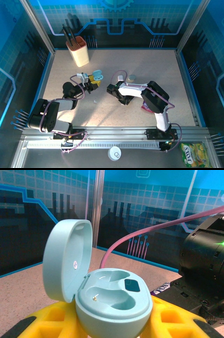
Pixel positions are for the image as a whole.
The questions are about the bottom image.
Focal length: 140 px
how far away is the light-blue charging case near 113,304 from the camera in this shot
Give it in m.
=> 0.071 m.
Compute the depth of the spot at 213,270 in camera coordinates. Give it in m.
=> 0.142 m.
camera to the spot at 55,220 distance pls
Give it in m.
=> 0.644 m.
